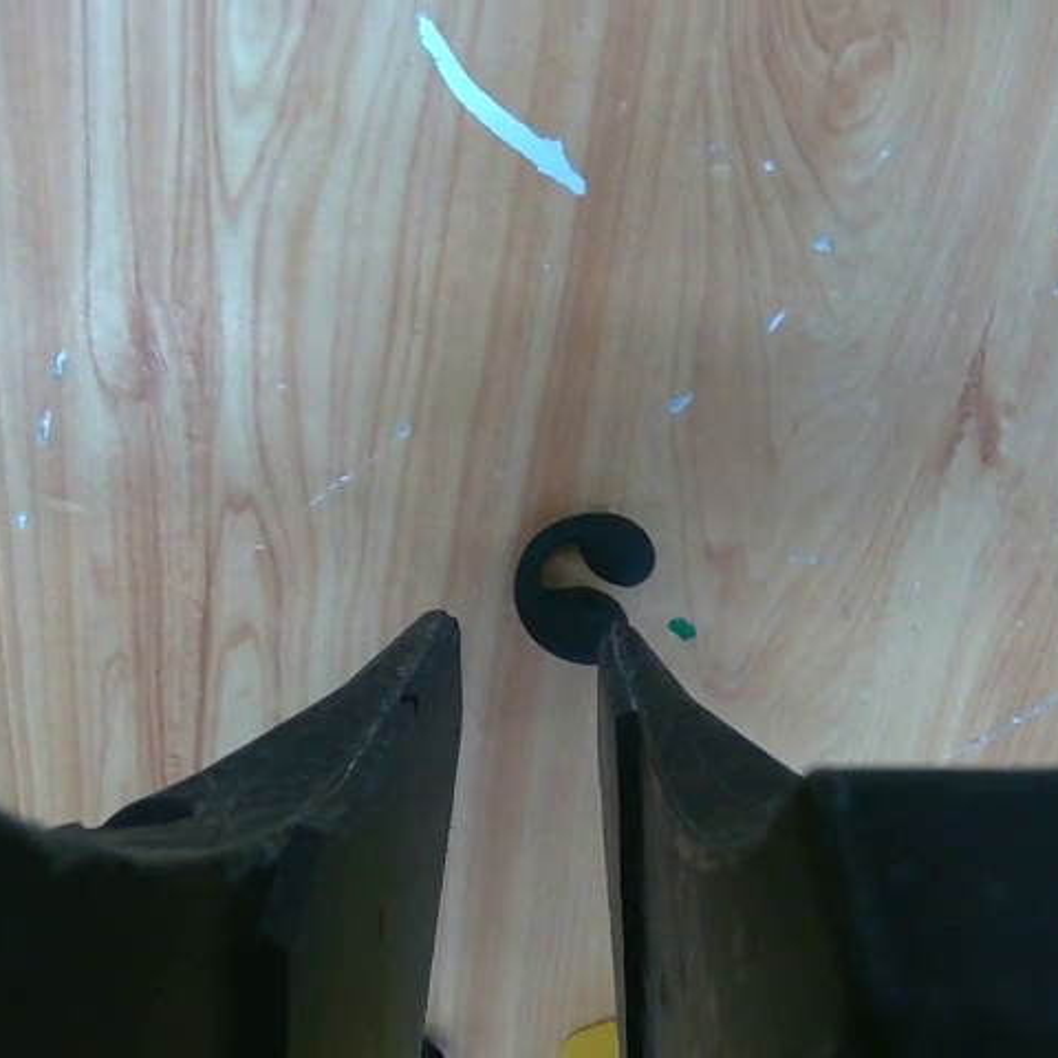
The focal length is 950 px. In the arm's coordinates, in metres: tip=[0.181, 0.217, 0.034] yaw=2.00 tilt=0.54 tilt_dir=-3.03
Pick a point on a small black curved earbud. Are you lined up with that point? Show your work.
Small black curved earbud: pixel (569, 616)
Spot straight below the gripper: (508, 582)
Error right in the image ≈ 0.011 m
Error up in the image ≈ -0.007 m
Image right, in the arm's axes = (cos(yaw), sin(yaw)) = (cos(2.00), sin(2.00)) = (-0.416, 0.909)
Image up, in the arm's axes = (-sin(yaw), cos(yaw)) = (-0.909, -0.416)
Move = error right × image right + error up × image up = 0.011 × (-0.416, 0.909) + (-0.007) × (-0.909, -0.416) = (0.002, 0.013) m
New position = tip + move = (0.181, 0.217) + (0.002, 0.013) = (0.183, 0.230) m
Distance to move = √(0.002² + 0.013²) = 0.013 m
Lined up (within 0.02 m)? 0.013 < 0.02, so yes
